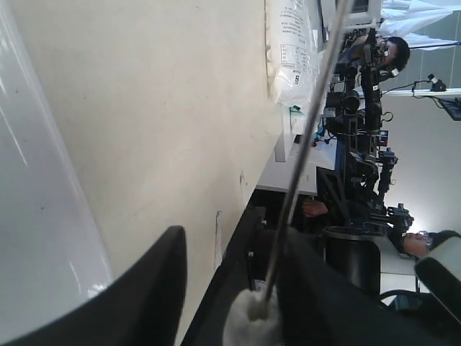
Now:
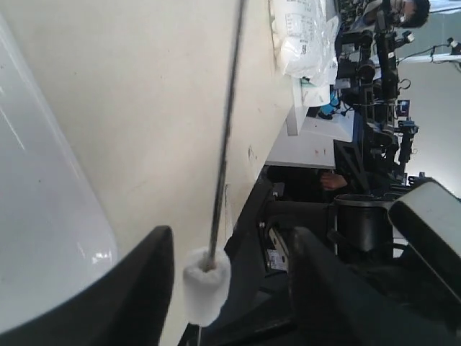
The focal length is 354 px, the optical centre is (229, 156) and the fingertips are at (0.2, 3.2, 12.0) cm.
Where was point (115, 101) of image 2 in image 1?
[121, 126]
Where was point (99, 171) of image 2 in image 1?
[99, 196]
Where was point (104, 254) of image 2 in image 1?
[99, 285]
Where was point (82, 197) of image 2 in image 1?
[82, 224]
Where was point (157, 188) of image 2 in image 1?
[153, 214]
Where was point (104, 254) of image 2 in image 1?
[100, 285]
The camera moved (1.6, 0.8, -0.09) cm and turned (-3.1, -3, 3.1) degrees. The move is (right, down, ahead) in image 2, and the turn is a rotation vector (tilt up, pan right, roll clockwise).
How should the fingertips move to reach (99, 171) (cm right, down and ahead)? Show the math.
Same point in image 1: (99, 196)
Lens distortion: small
Without the rotation = (99, 196) rotated by (3.1, 3, -3.1) degrees = (122, 182)
Disparity in x = 122 - 99 = 23 px
Pixels from centre = 122 - 229 = -107 px
Depth = (focal length * move right - pixels from centre * move ahead) / disparity = (354 * 1.6 - (-107) * (-0.09)) / 23 = (566.4 - 9.63) / 23 = 556.77 / 23 = 24.2 cm
Right of the camera = (x - centre x) * depth / focal length = (99 - 229) * 24.2 / 354 = -8.9 cm
Down from the camera = (y - centre y) * depth / focal length = (171 - 156) * 24.2 / 354 = 1.0 cm
From the fingertips = (right, down, depth) - fingertips = (-8.9, 1.0, 24.2) - (0.2, 3.2, 12.0) = (-9.1, -2.2, 12.2) cm
Between the fingers? no
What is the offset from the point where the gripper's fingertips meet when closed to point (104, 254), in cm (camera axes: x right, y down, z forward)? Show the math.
Same point in image 1: (99, 285)
Lens distortion: small
Without the rotation = (99, 285) rotated by (3.1, 3, -3.1) degrees = (128, 268)
Disparity in x = 128 - 104 = 24 px
Pixels from centre = 128 - 229 = -101 px
Depth = (focal length * move right - pixels from centre * move ahead) / disparity = (354 * 1.6 - (-101) * (-0.09)) / 24 = (566.4 - 9.09) / 24 = 557.31 / 24 = 23.2 cm
Right of the camera: about -8.1 cm
Down from the camera: about 6.3 cm
From the fingertips = (right, down, depth) - fingertips = (-8.1, 6.3, 23.2) - (0.2, 3.2, 12.0) = (-8.3, 3.1, 11.2) cm
Between the fingers? no
